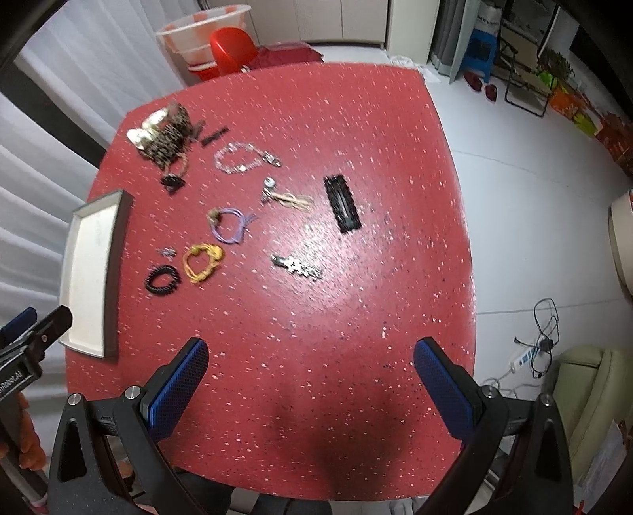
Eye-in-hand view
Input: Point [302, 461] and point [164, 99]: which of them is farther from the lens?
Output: It's point [164, 99].
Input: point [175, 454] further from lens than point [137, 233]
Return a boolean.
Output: false
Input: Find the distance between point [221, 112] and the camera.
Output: I'd estimate 36.1cm.
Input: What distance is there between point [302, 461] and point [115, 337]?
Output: That's roughly 33.2cm.
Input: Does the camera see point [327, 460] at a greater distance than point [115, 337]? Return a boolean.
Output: false
